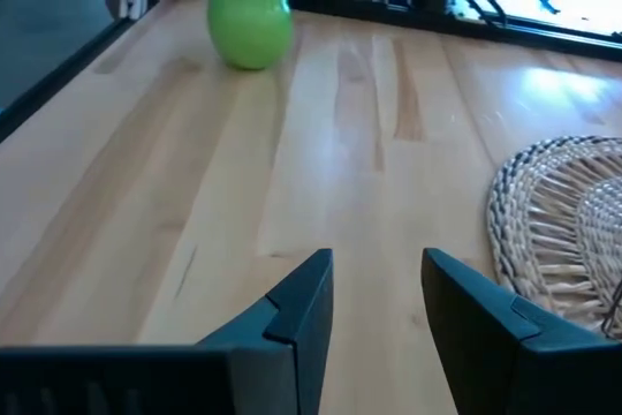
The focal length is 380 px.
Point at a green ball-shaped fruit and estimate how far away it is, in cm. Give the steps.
Location: (250, 23)
Opposite edges: (210, 34), (291, 34)
Size in pixels = 291 - 210 = 81 px
Physical size ≈ 7.6 cm
Depth = focal length * physical size / size in pixels = 380 * 7.6 / 81 = 35.7 cm
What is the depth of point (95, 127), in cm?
27.8
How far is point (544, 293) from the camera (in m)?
0.23
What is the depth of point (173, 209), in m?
0.24
